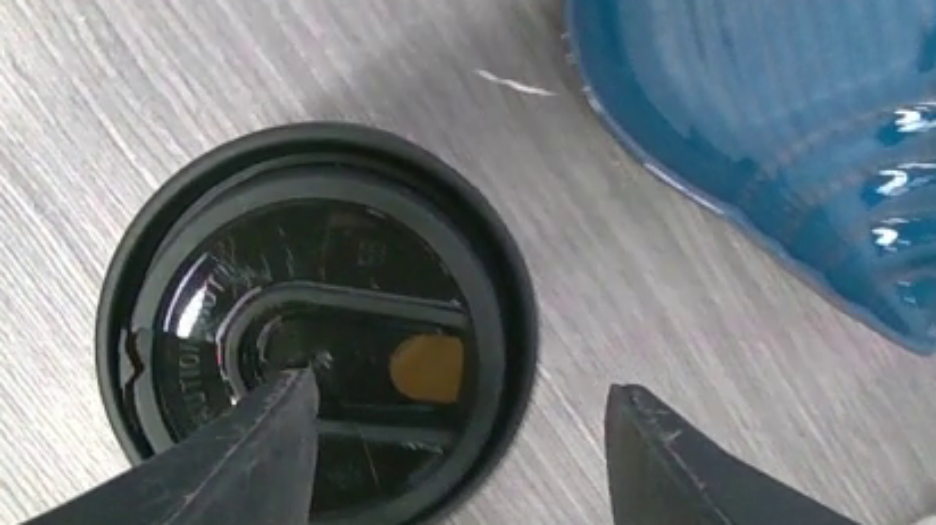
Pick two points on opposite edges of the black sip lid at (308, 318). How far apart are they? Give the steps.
True span ≈ 8.2 cm
Opposite edges: (131, 229), (516, 424)
Span in pixels = √((516 - 131)² + (424 - 229)²) = 432 px
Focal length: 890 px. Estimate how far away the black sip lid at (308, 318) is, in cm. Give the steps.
Distance = focal length × true span / span in pixels = 890 × 8.2 / 432 = 16.9 cm
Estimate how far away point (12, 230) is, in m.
0.28
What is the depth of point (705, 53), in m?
0.28
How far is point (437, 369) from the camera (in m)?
0.17
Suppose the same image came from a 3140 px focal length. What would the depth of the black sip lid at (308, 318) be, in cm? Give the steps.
Distance = focal length × true span / span in pixels = 3140 × 8.2 / 432 = 59.6 cm
